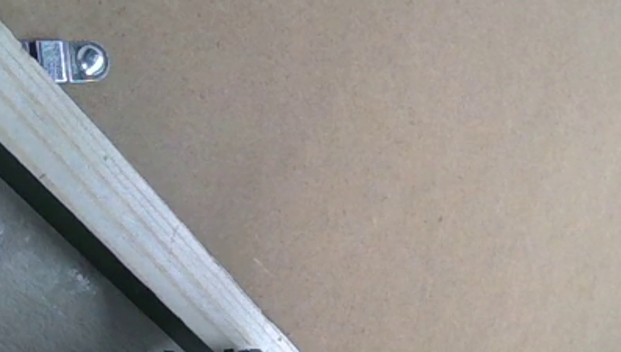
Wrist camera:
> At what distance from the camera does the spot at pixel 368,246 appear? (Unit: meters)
about 0.189 m
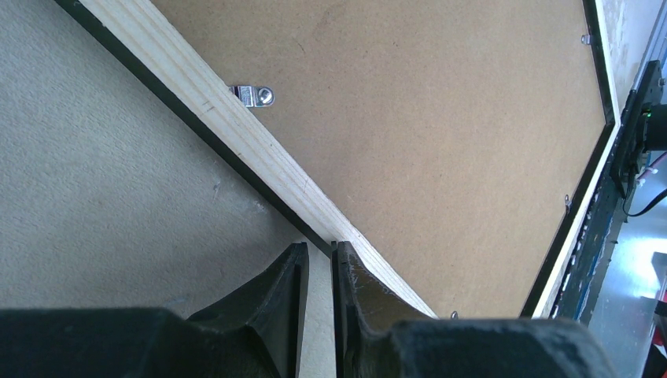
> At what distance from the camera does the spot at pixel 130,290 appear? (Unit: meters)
about 0.119 m
